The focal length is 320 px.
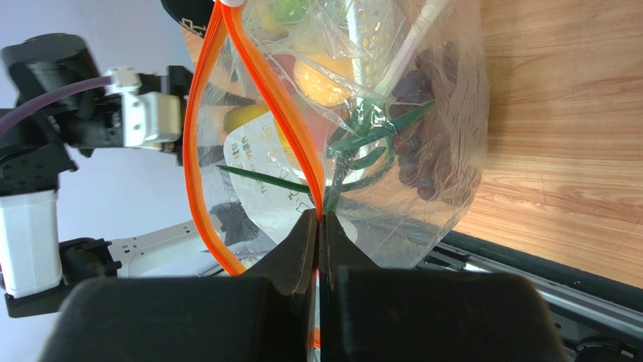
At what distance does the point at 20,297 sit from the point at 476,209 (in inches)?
22.33

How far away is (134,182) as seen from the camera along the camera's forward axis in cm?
84.1

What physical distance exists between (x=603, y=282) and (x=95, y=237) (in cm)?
96.8

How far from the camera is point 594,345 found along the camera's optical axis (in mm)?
285

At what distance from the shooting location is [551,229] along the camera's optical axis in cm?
29.3

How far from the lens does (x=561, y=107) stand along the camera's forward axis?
0.826 feet

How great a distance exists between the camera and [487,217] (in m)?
0.340

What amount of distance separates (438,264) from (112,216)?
31.21 inches

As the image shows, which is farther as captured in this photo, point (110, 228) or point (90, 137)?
point (110, 228)

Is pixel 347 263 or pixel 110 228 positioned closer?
pixel 347 263

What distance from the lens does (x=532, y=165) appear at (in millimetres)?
285

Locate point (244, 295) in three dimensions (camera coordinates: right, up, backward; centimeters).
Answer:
(-0.8, -1.2, -3.4)

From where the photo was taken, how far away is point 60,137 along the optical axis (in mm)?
333

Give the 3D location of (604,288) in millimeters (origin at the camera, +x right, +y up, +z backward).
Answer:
(255, -97, -285)

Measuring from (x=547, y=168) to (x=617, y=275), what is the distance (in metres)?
0.103

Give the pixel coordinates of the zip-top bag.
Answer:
[453,90]

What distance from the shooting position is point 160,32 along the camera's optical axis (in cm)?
79.6

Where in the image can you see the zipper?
(192, 152)

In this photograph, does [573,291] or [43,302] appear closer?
[573,291]
